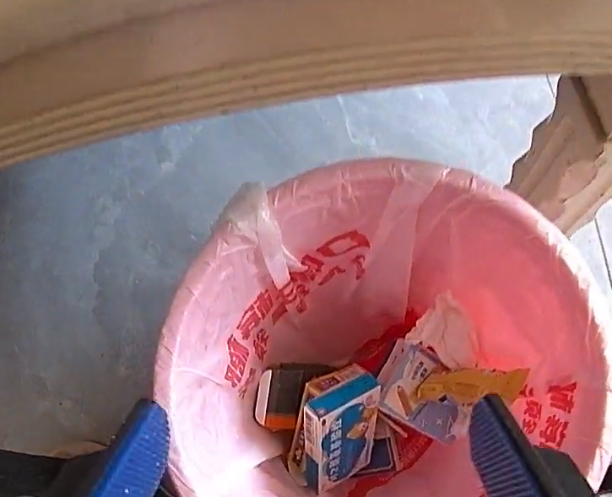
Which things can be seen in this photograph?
Lined bin, small boxes, wrappers, crumpled tissue, wooden furniture, floor, gripper tips
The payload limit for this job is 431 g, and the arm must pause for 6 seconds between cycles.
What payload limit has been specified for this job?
431 g
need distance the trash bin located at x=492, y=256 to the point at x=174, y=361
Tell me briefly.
About 20.8 centimetres apart.
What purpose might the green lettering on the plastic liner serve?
The lettering on the liner is red, not green.
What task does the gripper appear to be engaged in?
Handling rubbish at a waste bin
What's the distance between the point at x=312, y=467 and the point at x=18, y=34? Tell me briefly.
Around 39.0 centimetres.
